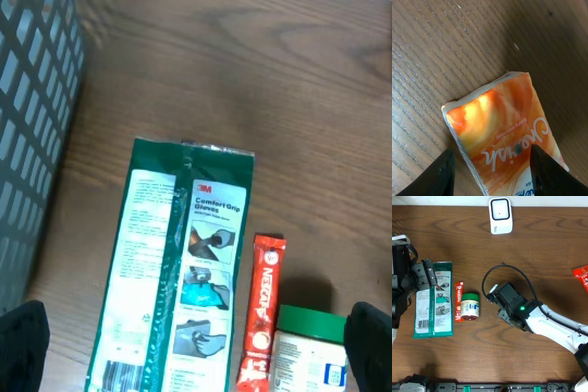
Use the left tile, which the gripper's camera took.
Prompt: How much approach distance remains between the fingertips and the green glove pack at pixel (182, 261)? Give it in inches. Round it. Leave out the unit.
Response: 9

Prompt: Am I to the right of the green glove pack at pixel (182, 261), meaning I should slide left?
Response: Yes.

